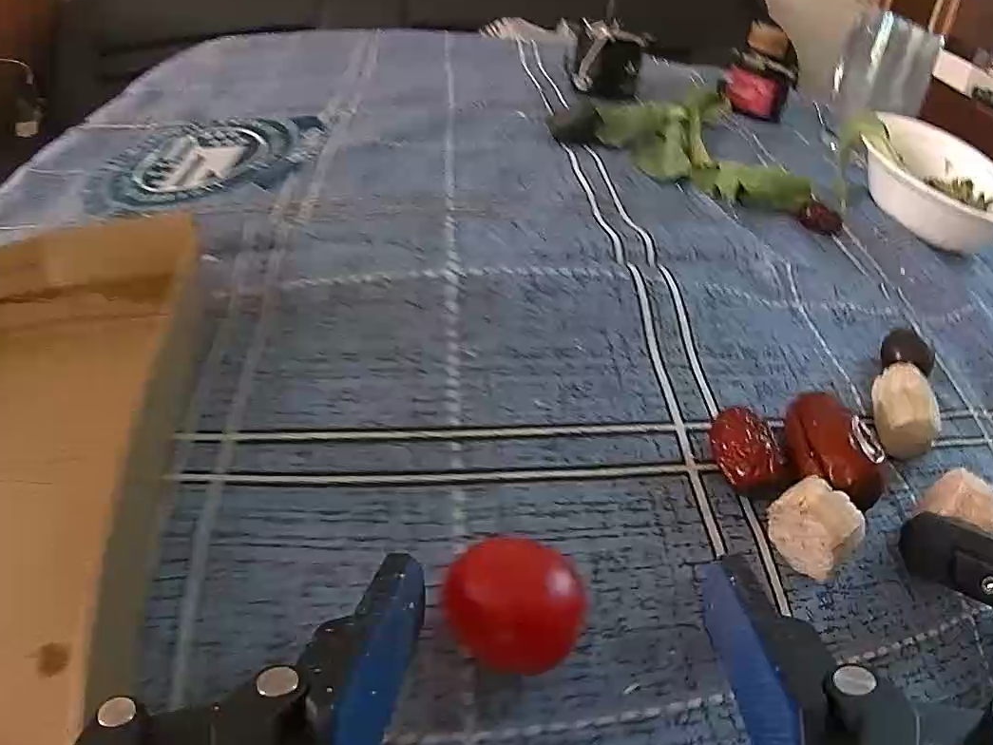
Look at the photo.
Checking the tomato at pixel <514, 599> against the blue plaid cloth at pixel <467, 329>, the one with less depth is the tomato.
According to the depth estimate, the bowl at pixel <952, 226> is thirty-two centimetres from the camera.
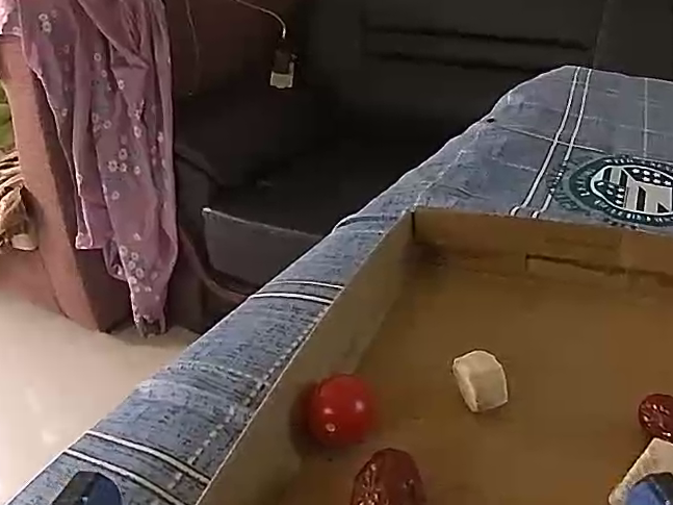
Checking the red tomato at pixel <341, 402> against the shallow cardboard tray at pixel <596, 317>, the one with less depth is the red tomato.
